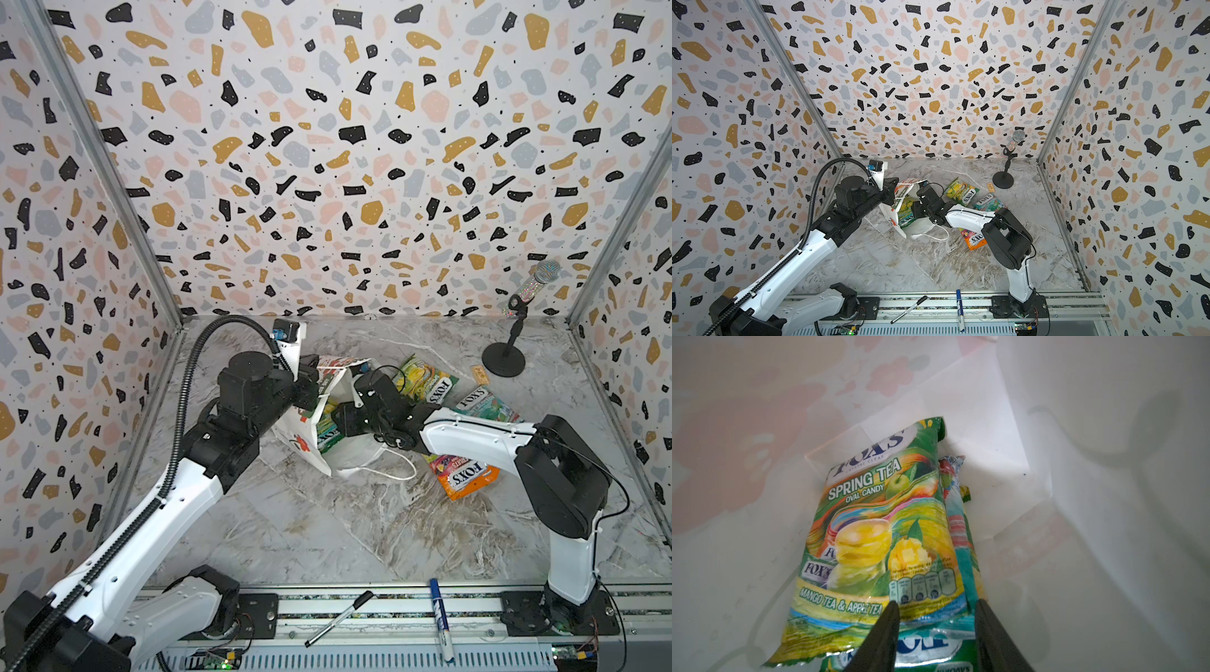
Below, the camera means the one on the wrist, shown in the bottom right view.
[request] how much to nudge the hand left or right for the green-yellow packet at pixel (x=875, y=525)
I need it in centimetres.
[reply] 4.4 centimetres to the left
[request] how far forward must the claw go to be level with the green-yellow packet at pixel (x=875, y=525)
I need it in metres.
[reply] about 0.058 metres
